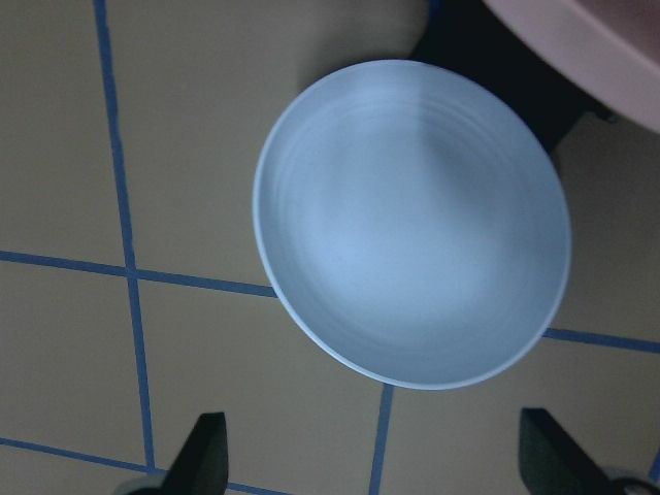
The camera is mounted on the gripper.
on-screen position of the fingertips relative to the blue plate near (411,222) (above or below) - below
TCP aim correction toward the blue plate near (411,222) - right: 1.7 inches, up: 2.2 inches
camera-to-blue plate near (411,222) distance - 13.8 inches
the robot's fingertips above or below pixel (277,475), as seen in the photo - above
